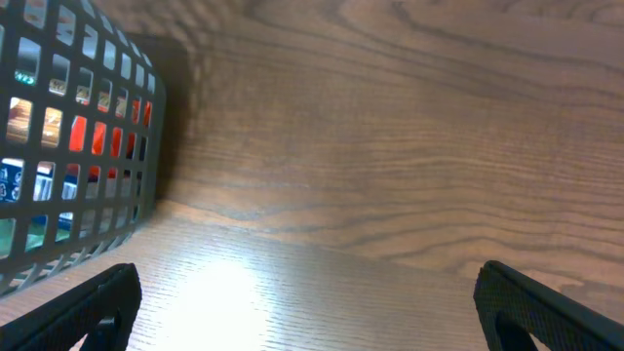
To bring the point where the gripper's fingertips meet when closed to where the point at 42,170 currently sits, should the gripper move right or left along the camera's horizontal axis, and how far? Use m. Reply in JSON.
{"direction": "left", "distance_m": 0.175}

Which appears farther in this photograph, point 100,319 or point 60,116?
point 60,116

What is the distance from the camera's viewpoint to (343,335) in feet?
1.12

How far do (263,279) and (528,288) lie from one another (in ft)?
1.03

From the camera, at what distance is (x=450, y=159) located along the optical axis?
0.34m

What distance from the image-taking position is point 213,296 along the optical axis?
0.36 m

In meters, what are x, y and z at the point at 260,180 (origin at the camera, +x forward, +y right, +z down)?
(0.362, -0.055, 0.008)

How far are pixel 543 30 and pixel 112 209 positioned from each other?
469mm

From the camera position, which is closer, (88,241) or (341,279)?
(88,241)

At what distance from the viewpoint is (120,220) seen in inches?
11.75

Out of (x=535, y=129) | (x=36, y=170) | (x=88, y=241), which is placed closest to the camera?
(x=36, y=170)

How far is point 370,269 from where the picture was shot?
1.123ft

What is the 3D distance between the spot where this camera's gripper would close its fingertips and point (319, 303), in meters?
0.27

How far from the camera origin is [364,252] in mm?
344

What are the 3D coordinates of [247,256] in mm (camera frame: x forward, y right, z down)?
(359, -70, 94)

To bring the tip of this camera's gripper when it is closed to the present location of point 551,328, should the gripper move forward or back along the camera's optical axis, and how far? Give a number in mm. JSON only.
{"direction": "back", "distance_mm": 32}

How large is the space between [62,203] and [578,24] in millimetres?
505

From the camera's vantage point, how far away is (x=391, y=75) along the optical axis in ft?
1.15

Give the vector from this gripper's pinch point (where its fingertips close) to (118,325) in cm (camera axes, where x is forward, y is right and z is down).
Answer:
(-1.3, -5.0, 0.5)

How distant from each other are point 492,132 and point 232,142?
0.941 feet

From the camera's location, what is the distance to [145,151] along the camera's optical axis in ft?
1.10

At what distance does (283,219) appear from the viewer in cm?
35.6

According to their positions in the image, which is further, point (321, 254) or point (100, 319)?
point (321, 254)

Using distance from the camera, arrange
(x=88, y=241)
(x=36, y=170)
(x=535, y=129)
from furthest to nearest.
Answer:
(x=535, y=129), (x=88, y=241), (x=36, y=170)

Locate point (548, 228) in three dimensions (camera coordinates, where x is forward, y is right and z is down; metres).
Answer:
(0.324, 0.247, 0.057)

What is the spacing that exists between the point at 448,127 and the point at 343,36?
0.15 meters

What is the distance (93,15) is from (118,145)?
0.348 feet
